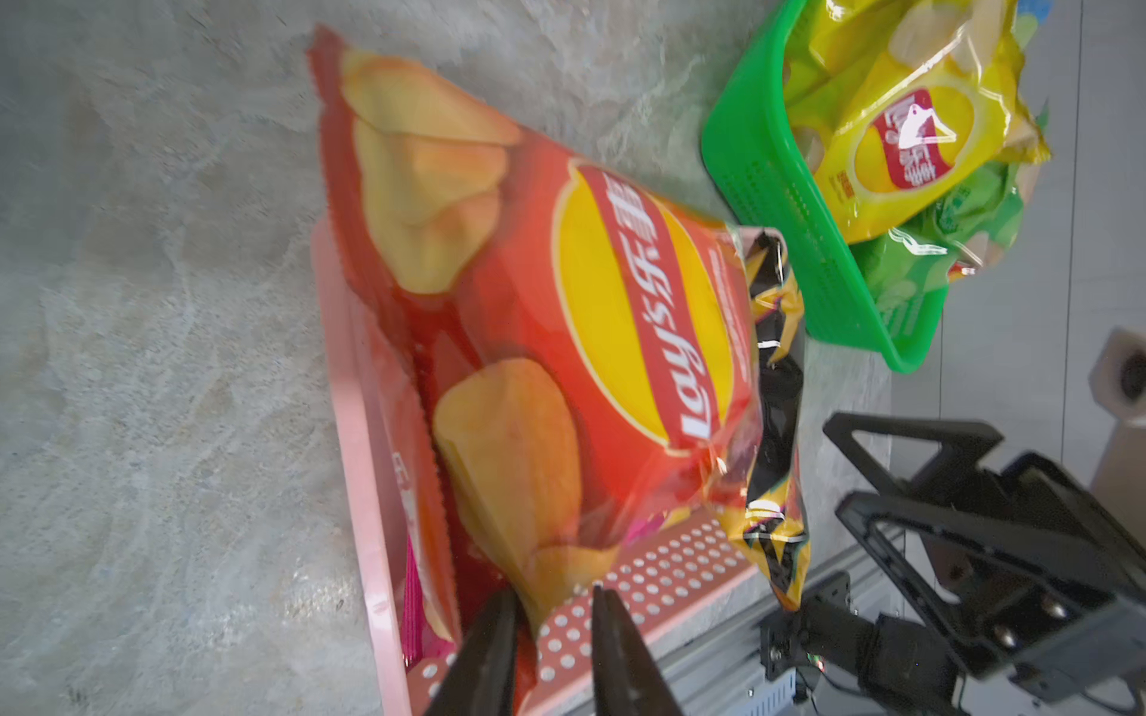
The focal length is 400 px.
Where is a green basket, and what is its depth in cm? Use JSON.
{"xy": [754, 160], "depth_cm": 33.6}
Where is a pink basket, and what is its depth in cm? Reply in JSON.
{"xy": [682, 565], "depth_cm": 30.8}
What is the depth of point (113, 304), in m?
0.18
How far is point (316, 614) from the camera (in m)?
0.23
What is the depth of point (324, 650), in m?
0.23
